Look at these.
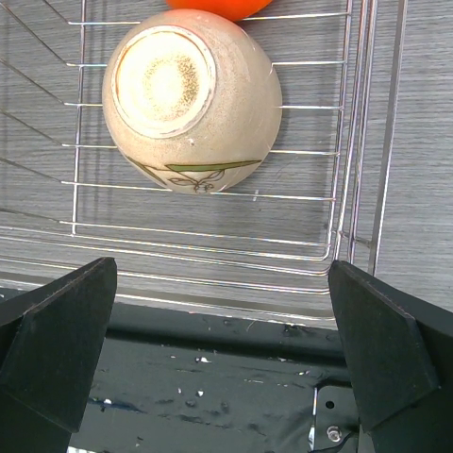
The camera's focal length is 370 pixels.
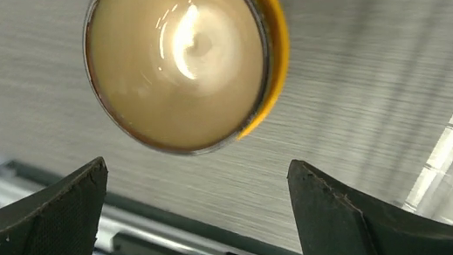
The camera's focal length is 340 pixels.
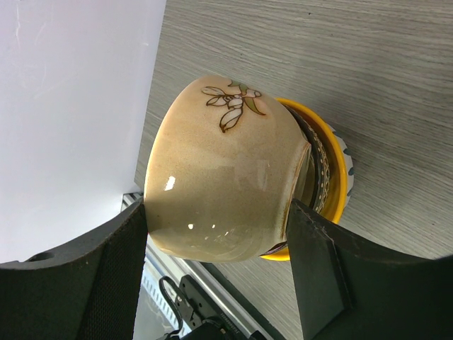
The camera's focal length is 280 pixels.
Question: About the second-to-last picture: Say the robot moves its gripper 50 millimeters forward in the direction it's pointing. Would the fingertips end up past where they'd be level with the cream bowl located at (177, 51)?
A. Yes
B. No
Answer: B

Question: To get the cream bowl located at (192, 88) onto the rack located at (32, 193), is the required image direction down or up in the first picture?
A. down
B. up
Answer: A

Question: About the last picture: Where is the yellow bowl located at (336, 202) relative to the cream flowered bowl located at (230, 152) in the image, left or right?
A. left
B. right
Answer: B

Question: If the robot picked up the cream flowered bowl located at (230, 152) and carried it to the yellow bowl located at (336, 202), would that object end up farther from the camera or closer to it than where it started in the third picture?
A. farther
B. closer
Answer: A

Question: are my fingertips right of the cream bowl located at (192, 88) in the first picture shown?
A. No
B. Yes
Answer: B

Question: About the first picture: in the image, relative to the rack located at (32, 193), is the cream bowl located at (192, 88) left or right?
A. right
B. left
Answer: A

